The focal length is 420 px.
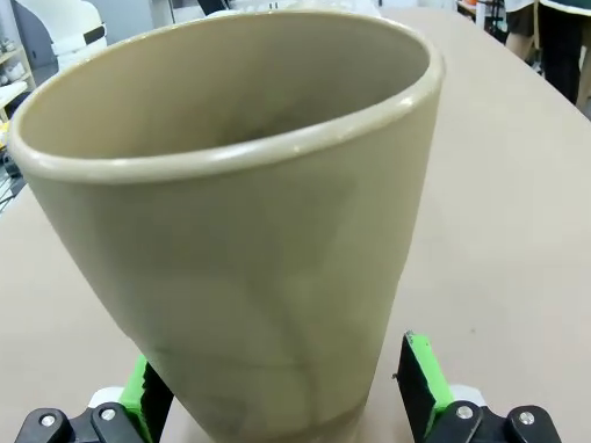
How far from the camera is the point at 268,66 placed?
116 millimetres

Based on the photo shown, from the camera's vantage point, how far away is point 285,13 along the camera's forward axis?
106 mm

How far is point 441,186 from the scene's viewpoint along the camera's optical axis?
0.988 feet

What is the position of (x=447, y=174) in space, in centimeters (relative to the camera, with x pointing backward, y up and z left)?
(-31.2, 3.6, -11.8)

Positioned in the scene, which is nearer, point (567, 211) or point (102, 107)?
point (102, 107)

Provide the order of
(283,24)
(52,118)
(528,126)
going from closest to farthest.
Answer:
1. (52,118)
2. (283,24)
3. (528,126)

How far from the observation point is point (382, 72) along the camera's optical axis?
96 millimetres

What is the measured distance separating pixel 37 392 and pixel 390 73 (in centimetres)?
22.8

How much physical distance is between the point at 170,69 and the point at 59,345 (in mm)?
186

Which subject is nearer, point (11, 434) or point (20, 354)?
point (11, 434)

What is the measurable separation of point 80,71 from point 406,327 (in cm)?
18.9

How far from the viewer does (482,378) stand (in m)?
0.18

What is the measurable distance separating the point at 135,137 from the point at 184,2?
4242 mm

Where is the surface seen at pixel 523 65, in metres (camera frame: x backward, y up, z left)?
(-0.506, 0.219, -0.321)

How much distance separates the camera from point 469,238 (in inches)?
10.13

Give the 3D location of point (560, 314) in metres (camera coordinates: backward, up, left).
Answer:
(-0.203, -0.053, -0.150)

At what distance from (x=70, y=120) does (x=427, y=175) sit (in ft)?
0.90

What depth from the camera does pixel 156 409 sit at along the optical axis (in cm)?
10.9

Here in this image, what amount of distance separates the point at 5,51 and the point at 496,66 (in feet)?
10.95

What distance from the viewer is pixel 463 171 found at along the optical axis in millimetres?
316

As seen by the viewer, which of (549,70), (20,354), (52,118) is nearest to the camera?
(52,118)

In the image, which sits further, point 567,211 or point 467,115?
point 467,115

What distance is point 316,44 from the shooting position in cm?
10.7
